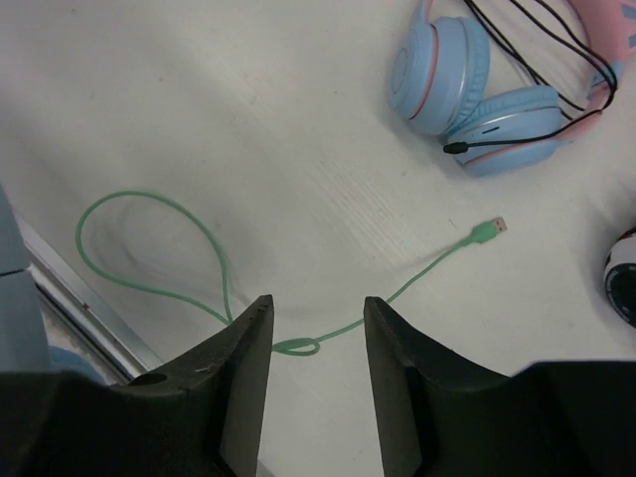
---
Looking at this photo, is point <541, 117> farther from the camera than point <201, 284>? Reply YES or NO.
NO

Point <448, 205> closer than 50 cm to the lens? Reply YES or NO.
YES

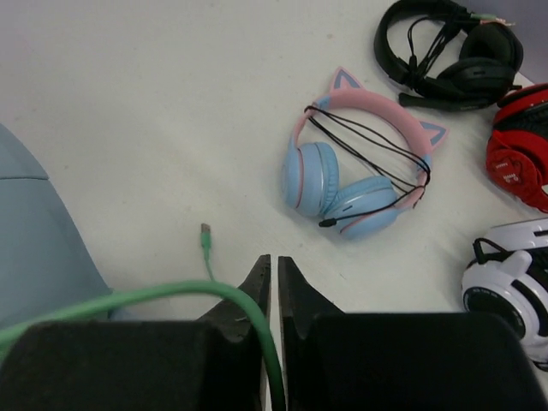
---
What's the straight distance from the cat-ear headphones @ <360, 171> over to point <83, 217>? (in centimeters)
Approx. 34.5 cm

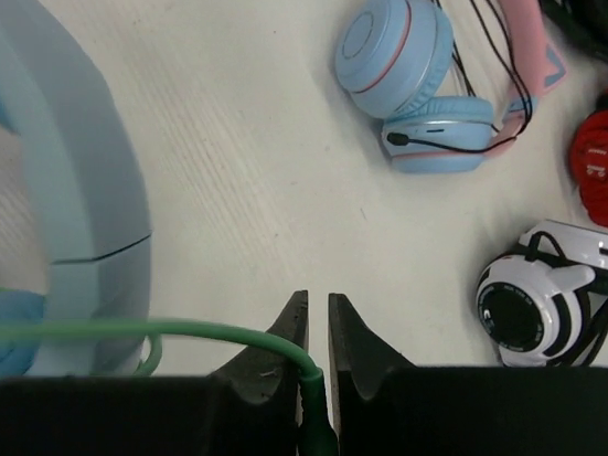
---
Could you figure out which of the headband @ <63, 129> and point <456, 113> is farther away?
Point <456, 113>

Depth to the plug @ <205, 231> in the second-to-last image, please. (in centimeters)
Approx. 40.1 cm

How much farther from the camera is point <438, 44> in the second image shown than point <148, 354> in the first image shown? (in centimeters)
13.4 cm

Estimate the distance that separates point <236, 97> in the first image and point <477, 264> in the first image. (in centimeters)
Approx. 25.6 cm

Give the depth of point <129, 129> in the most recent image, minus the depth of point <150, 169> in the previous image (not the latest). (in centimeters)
-13.6 cm

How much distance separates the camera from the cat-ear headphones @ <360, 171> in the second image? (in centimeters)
Approx. 43.8 cm

